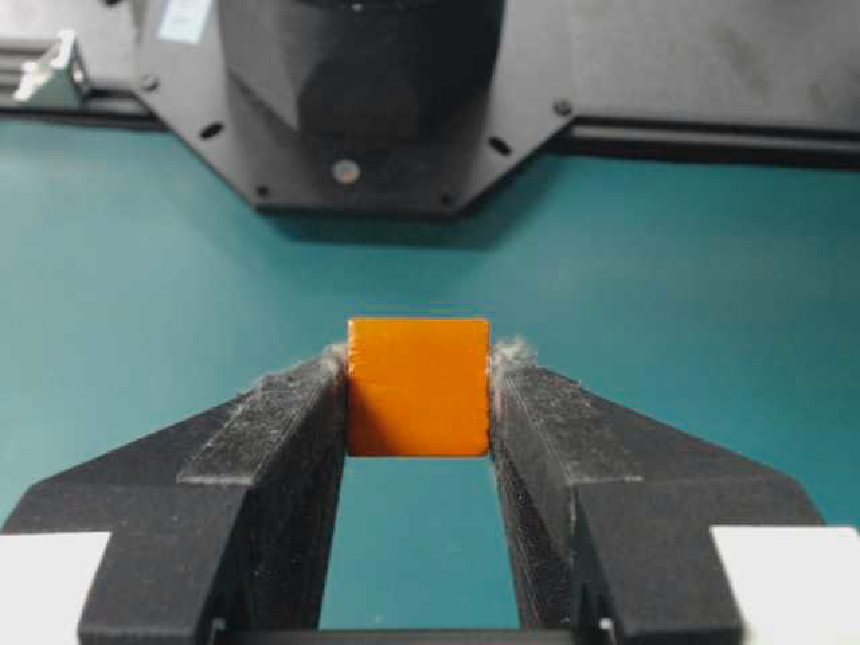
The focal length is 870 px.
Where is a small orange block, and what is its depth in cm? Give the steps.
Location: (417, 387)
Edge pixels: (417, 456), (419, 319)
Apparent size = sqrt((419 - 417)^2 + (456 - 319)^2) = 137 px
Physical size ≈ 2.5 cm
Distance from the camera = focal length * physical size / apparent size = 870 * 2.5 / 137 = 15.9 cm
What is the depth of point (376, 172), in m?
0.348
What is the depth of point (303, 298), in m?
0.343
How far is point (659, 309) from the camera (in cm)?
35.7
